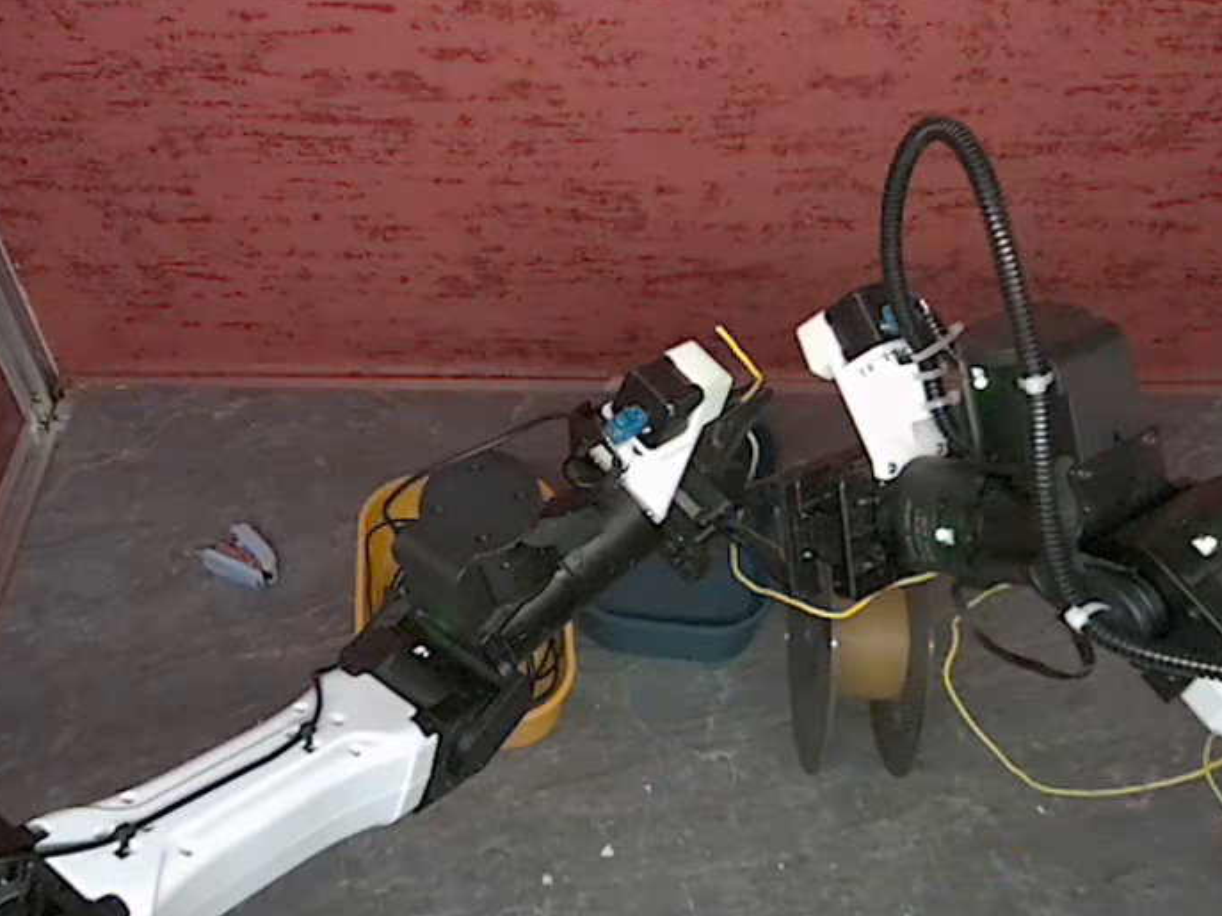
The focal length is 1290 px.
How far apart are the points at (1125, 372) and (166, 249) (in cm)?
88.3
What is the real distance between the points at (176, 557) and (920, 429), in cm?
71.6
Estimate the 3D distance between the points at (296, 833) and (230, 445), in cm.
72.2
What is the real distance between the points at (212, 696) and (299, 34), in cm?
52.1
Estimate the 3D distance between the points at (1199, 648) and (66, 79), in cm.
92.8
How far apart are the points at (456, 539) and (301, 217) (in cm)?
63.3
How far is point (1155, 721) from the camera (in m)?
1.014
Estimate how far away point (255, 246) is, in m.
1.147
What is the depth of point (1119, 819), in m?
0.964
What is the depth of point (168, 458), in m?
1.194
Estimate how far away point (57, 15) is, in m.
0.982
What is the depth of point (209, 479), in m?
1.183
